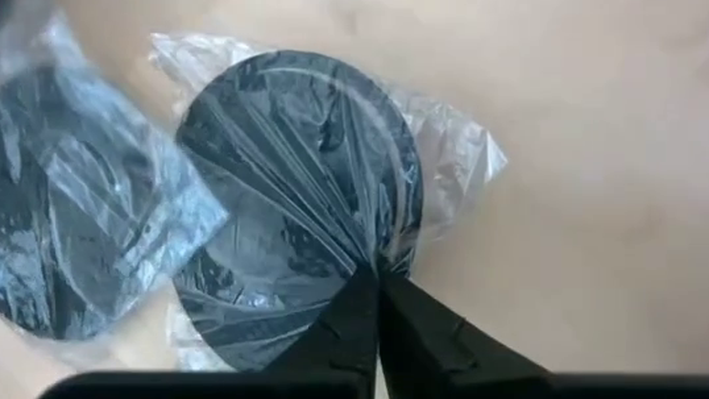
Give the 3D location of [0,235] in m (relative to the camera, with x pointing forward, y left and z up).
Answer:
(0.146, 0.128, -0.013)

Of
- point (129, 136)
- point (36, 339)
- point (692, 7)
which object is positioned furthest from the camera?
point (36, 339)

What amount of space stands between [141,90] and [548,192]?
0.429ft

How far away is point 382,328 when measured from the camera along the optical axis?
0.09 metres

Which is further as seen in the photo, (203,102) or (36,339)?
(36,339)

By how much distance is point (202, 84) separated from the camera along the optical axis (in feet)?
0.43

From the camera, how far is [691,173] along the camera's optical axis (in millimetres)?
114

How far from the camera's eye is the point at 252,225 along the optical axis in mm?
122

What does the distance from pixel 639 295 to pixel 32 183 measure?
0.20 m

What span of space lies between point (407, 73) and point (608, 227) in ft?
0.23

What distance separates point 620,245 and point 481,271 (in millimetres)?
37

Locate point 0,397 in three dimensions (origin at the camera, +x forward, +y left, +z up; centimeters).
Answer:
(17.6, 15.6, -8.7)

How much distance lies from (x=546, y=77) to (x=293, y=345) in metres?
0.10

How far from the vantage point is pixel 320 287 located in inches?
4.59

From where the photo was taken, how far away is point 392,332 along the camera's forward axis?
83mm

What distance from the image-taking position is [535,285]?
127 millimetres

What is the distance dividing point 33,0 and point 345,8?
0.11 metres

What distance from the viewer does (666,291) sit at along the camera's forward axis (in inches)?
4.74

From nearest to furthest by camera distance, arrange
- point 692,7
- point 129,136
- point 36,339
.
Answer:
point 692,7, point 129,136, point 36,339

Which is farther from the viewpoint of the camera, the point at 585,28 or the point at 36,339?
the point at 36,339

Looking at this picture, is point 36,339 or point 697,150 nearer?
point 697,150

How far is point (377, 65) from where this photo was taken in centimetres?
12.5

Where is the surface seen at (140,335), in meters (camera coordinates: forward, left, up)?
(0.145, 0.076, -0.048)
